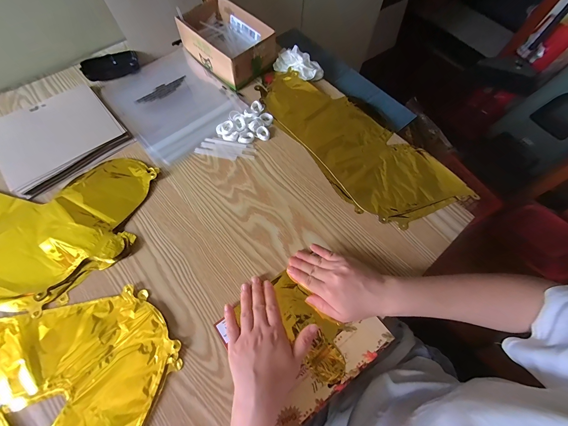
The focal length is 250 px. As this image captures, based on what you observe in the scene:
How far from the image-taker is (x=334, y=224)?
42.8cm

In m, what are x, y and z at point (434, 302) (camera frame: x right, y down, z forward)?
(0.199, 0.119, 0.334)

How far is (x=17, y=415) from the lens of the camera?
310mm

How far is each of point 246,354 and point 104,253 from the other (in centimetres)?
26.1

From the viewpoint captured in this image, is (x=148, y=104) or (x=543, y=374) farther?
(x=148, y=104)

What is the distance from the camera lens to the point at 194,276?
0.386 meters

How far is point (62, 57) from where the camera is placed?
569 mm

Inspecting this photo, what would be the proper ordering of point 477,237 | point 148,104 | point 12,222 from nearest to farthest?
point 12,222, point 148,104, point 477,237

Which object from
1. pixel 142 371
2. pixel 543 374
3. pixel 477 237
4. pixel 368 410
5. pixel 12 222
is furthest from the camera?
pixel 477 237

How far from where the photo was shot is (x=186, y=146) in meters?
0.485

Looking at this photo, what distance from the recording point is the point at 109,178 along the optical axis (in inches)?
17.57

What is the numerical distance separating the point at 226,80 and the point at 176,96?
112mm

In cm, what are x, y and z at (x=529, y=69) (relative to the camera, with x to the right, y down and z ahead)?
(139.7, -81.5, 143.8)

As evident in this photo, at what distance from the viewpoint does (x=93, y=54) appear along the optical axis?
23.50 inches

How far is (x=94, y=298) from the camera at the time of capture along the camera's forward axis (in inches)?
14.55

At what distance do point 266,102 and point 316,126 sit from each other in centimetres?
12.1

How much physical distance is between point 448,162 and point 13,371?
3.686 ft

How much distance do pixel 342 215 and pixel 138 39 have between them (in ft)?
1.939

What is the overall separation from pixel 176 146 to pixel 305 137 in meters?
0.250

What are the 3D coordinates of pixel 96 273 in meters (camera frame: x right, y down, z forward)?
(-0.285, 0.092, 0.385)

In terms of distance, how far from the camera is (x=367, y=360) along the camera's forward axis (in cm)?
34.0

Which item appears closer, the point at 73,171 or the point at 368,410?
the point at 368,410

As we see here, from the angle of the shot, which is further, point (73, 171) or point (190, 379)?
point (73, 171)
